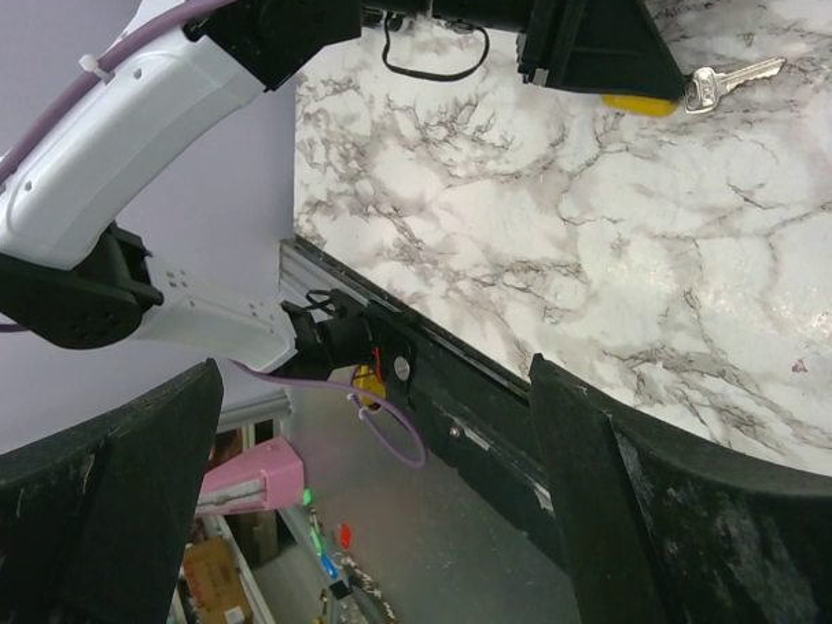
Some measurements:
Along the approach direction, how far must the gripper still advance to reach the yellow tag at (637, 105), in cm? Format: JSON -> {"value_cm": 22.6}
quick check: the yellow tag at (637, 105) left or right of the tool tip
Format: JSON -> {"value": "right"}
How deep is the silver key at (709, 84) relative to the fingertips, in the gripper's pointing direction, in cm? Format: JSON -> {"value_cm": 21.7}
